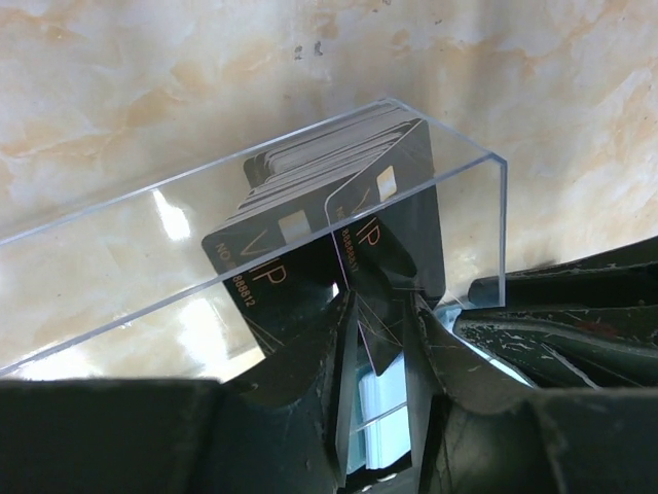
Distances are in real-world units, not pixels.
How far is point [60, 303] from point [579, 83]? No need to be exact.
approx 0.23 metres
Which is nearer in depth, point [579, 83] or point [380, 274]?
Should be point [380, 274].
camera to point [106, 373] distance pls
No need to be exact.
0.19 metres.
